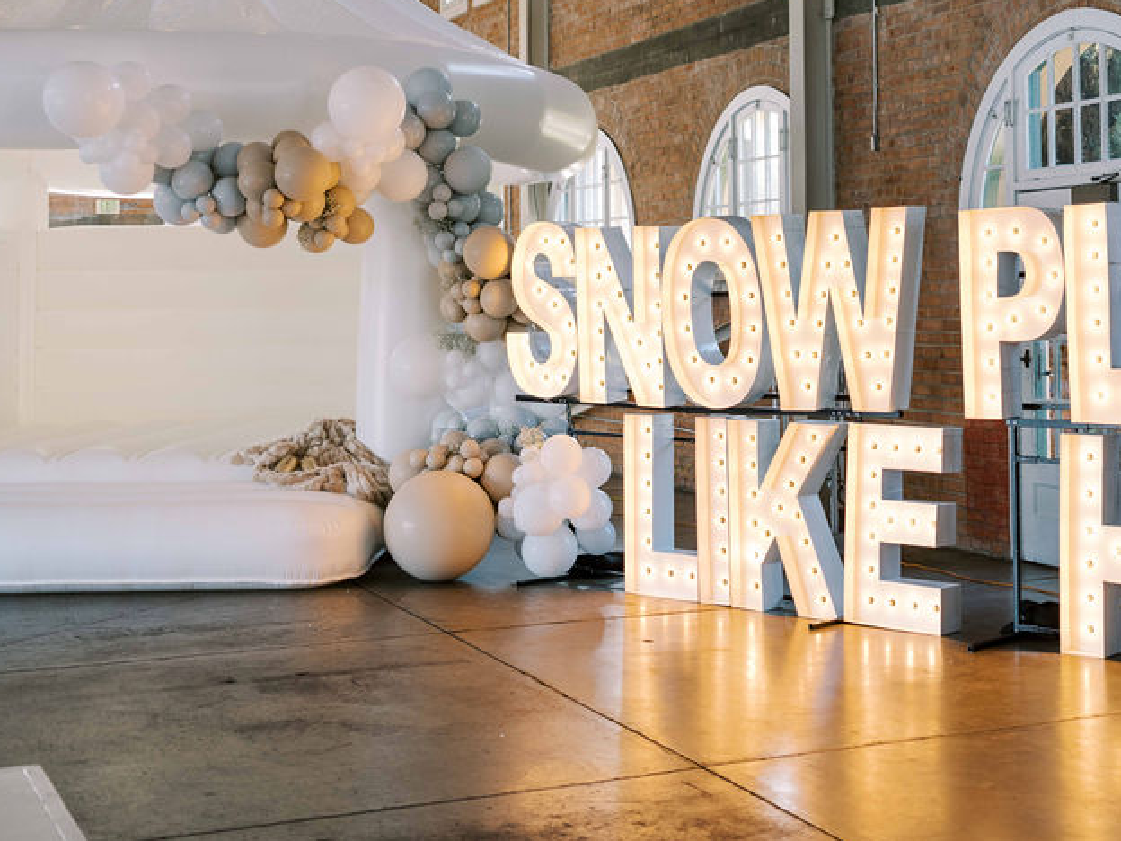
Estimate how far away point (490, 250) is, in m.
7.500
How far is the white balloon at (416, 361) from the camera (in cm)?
773.0
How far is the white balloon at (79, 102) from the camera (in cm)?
638.7
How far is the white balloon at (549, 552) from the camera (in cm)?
734.8
